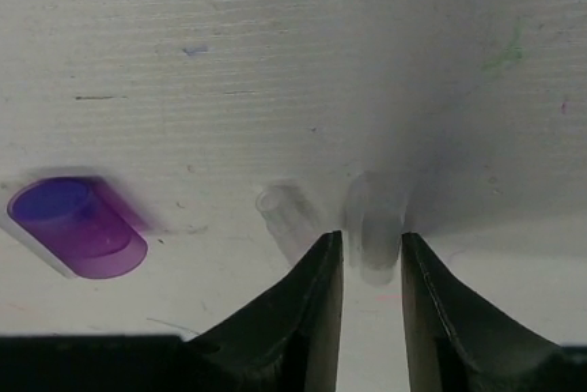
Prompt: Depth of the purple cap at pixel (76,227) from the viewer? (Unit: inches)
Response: 5.7 in

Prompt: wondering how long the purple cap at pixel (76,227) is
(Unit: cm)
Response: 3.7 cm

